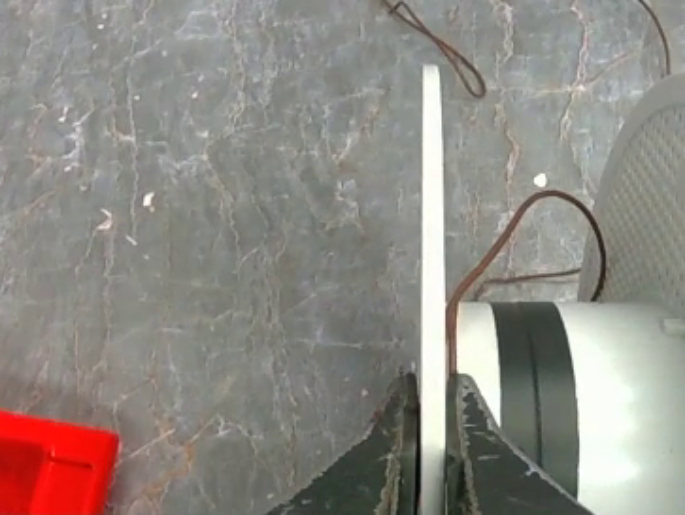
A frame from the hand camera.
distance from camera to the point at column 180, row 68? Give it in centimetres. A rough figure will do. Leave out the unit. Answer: 43
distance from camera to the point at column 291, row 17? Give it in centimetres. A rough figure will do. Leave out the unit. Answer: 43
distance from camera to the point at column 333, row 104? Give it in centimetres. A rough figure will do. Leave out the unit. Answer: 40
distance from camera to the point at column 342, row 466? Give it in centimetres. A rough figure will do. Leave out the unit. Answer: 10
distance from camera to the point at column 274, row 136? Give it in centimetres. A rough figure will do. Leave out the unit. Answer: 40
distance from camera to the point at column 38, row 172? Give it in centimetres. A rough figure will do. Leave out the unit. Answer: 42
